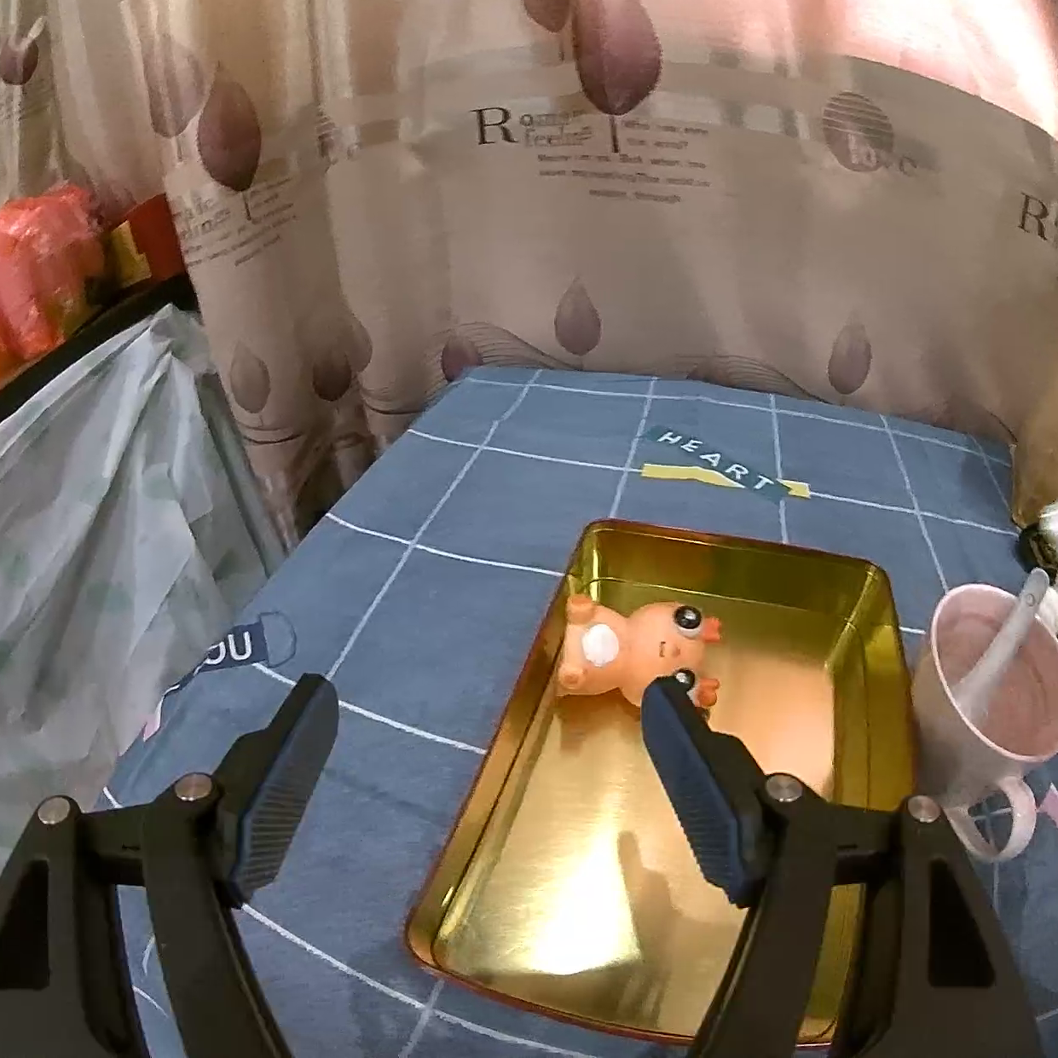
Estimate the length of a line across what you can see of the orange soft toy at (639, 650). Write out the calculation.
Physical span: about 4.6 cm
Endpoints: (635, 705), (644, 606)
Apparent span = sqrt((644 - 635)^2 + (705 - 606)^2) = 99 px
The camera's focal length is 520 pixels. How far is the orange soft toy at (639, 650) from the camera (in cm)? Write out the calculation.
Distance from the camera = focal length * physical span / apparent span = 520 * 4.6 / 99 = 24.2 cm
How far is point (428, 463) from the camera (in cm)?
42.7
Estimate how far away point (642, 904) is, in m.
0.169
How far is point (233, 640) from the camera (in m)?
0.296
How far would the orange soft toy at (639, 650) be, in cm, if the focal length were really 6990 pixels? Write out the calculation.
Distance from the camera = focal length * physical span / apparent span = 6990 * 4.6 / 99 = 324.8 cm
